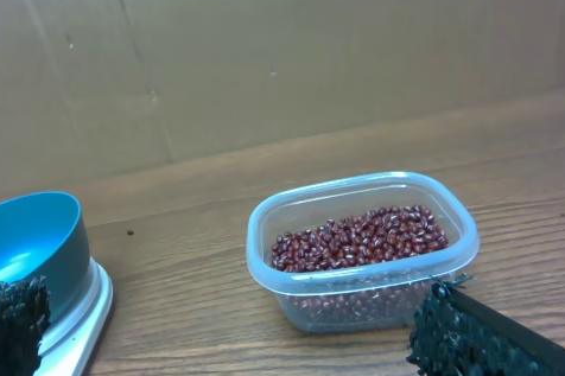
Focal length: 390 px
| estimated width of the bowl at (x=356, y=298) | 15.1 centimeters. |
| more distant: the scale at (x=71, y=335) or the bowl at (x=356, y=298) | The scale. |
